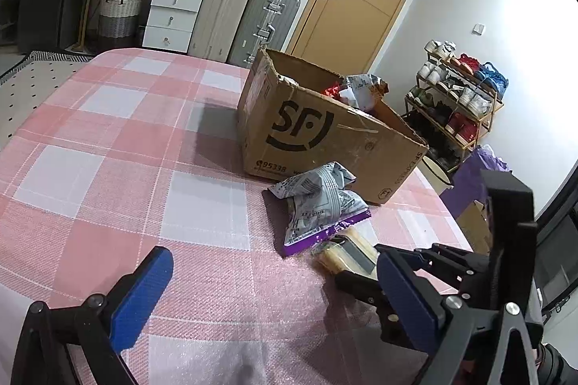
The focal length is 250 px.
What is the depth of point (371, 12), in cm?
200.8
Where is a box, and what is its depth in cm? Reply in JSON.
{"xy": [321, 132], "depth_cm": 21.5}
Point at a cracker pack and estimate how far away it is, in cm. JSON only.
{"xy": [345, 251], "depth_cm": 20.2}
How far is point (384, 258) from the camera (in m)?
0.098
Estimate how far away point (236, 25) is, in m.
1.472
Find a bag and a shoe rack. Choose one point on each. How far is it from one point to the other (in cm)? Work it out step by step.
Bag: at (317, 203), depth ≈ 19.2 cm
Shoe rack: at (461, 104), depth ≈ 122.7 cm
Difference in the image plane ≈ 130.7 cm
Depth difference = 122.7 - 19.2 = 103.5 cm
Distance = √(difference in the image plane² + depth difference²) = √(130.7² + 103.5²) = 166.7 cm
